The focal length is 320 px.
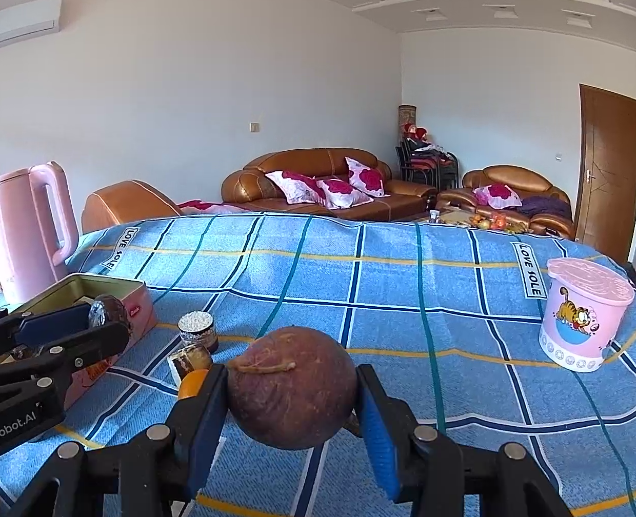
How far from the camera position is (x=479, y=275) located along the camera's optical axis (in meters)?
0.35

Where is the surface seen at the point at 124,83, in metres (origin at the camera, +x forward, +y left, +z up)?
(1.789, 1.410, 1.383)

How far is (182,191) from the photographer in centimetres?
238.3

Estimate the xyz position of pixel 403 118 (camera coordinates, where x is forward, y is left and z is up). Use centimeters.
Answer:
(416.5, -126.7, 204.6)

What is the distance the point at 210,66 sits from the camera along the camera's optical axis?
2234 millimetres

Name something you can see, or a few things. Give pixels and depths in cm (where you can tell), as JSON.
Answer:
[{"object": "reddish-brown passion fruit", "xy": [292, 388], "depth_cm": 9.4}, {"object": "tin", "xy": [131, 303]}, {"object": "small lidded jar", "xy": [197, 330], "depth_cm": 25.0}, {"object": "cut dark fruit", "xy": [192, 358], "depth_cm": 21.1}]

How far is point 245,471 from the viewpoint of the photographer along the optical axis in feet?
0.50

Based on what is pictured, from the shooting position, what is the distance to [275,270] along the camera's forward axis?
39.1cm

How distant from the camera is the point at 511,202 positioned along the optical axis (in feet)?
9.08

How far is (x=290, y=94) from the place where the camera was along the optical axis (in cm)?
288.1

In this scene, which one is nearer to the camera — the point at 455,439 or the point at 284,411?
the point at 284,411

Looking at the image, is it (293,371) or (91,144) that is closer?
(293,371)

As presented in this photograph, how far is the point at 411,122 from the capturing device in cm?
410.7

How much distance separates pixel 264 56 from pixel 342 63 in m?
1.12

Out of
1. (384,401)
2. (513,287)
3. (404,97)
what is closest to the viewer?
(384,401)

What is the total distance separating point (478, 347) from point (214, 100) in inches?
108.13

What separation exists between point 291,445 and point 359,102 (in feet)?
13.28

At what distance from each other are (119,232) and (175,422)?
21.08 inches
